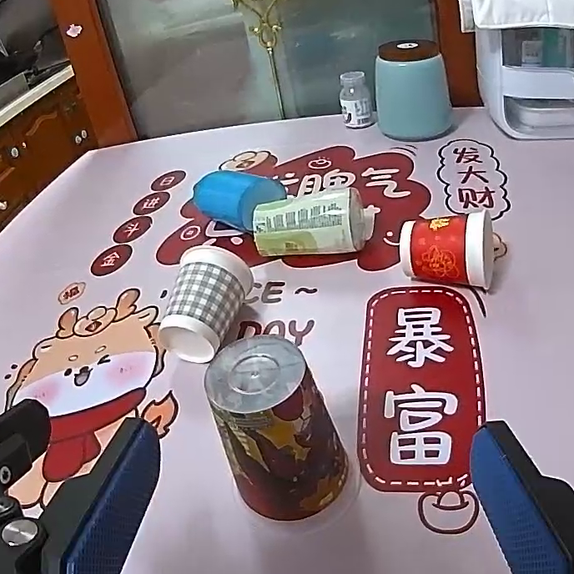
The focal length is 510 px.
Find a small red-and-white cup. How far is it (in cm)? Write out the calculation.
Pixel: (442, 249)
Edges: (400, 249), (495, 249)
Span in pixels = 495 - 400 = 95 px
Physical span ~ 8.4 cm
Depth = focal length * physical span / span in pixels = 510 * 8.4 / 95 = 45.1 cm
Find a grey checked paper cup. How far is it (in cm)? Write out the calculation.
Pixel: (210, 286)
Edges: (175, 355), (227, 251)
Span in pixels = sqrt((227 - 175)**2 + (355 - 251)**2) = 116 px
Physical span ~ 10.3 cm
Depth = focal length * physical span / span in pixels = 510 * 10.3 / 116 = 45.3 cm
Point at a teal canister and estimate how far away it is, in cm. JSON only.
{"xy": [415, 109], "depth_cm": 69.1}
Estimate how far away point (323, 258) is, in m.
0.537
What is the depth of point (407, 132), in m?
0.718
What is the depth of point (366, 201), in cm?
61.0
